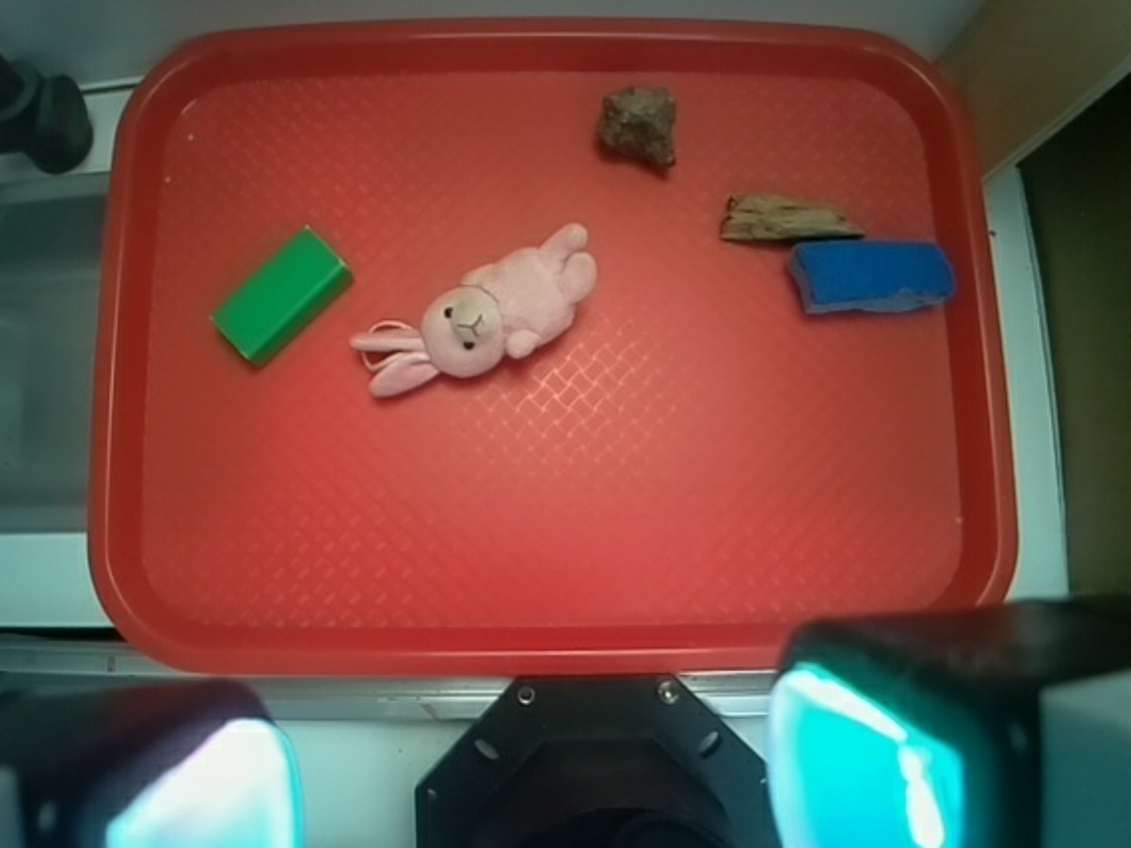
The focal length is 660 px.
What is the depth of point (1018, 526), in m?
0.282
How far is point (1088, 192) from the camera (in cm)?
27.7
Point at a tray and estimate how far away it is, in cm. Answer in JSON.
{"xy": [715, 468], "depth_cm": 29.5}
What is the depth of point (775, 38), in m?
0.299
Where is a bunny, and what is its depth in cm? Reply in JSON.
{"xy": [512, 307], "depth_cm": 26.6}
